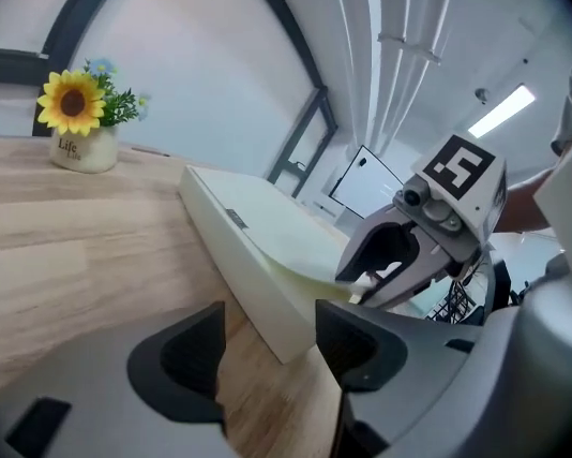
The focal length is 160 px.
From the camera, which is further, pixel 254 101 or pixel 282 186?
pixel 282 186

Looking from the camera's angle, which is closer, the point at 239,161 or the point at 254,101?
the point at 254,101

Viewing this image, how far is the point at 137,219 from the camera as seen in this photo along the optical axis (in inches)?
6.18

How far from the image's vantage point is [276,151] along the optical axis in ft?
4.99

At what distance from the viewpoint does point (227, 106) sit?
794 millimetres

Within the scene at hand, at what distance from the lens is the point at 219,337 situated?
0.255 ft

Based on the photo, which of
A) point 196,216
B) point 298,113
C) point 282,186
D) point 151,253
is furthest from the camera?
point 282,186

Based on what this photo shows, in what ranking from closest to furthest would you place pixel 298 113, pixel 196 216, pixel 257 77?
pixel 196 216 → pixel 257 77 → pixel 298 113

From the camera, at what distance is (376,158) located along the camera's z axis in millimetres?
2150

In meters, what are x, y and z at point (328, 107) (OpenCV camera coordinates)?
(0.505, -1.381, 1.555)

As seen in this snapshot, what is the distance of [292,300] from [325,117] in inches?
86.56

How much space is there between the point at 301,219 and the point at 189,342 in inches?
10.87

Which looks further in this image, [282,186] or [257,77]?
[282,186]

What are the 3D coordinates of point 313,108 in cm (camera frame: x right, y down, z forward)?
(28.8, -118.9, 136.4)

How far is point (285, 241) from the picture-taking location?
198 mm

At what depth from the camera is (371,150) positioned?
2.79m

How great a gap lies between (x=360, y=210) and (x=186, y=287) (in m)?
2.71

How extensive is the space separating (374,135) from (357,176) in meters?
0.76

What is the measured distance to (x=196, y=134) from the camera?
76.4 centimetres

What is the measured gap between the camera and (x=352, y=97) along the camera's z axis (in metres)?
1.28

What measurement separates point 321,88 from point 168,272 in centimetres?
189.1

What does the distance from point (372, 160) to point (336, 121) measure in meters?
0.77

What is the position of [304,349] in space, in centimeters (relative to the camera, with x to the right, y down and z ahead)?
(1.6, 9.5, 11.2)
